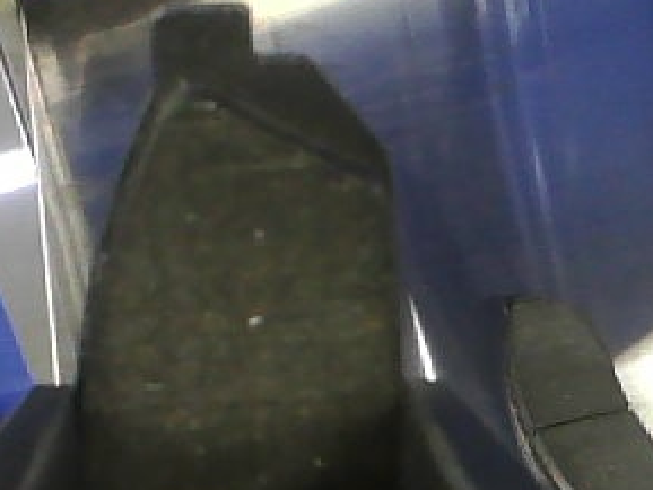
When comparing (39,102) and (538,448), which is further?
(39,102)

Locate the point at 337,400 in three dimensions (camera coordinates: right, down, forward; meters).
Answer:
(0.001, 0.016, 0.118)

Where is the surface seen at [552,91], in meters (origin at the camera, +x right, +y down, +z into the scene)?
(0.099, -0.068, 0.499)

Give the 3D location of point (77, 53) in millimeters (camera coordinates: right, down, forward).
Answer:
(-124, -96, 548)

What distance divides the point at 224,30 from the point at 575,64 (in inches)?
16.41

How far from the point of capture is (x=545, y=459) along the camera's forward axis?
35.8 centimetres

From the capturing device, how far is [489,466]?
10.3 cm

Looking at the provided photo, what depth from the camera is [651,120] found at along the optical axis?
48.0cm

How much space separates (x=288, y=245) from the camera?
4.49 inches

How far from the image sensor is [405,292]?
43.4cm

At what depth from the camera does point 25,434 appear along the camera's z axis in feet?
0.358

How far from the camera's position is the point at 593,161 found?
46.5cm

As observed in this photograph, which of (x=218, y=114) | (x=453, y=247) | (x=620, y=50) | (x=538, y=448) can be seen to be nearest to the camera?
(x=218, y=114)

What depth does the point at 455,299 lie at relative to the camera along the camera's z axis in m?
0.417

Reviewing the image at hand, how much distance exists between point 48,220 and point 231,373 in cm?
36.9

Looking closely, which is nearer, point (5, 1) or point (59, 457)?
point (59, 457)

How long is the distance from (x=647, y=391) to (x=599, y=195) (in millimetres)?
95

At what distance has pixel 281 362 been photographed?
0.116 meters

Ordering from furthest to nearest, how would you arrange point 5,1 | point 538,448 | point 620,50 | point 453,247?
point 5,1
point 620,50
point 453,247
point 538,448

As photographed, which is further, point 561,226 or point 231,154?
point 561,226

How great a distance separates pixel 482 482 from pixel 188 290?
3.5cm

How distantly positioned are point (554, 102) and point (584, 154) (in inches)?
1.44
